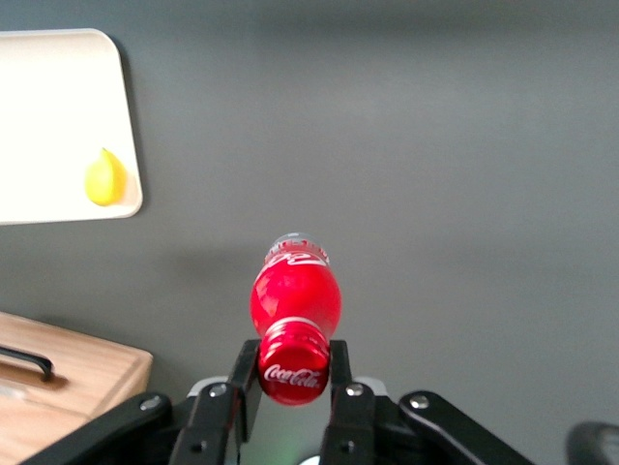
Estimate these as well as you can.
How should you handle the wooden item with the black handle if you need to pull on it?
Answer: Grip the black handle firmly and pull it slowly and steadily.
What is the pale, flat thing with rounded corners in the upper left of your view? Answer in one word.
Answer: Tray
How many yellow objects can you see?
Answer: Just one.
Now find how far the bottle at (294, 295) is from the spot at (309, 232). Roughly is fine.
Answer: 437 mm
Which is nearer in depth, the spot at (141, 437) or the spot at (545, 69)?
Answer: the spot at (141, 437)
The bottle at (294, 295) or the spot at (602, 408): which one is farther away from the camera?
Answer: the spot at (602, 408)
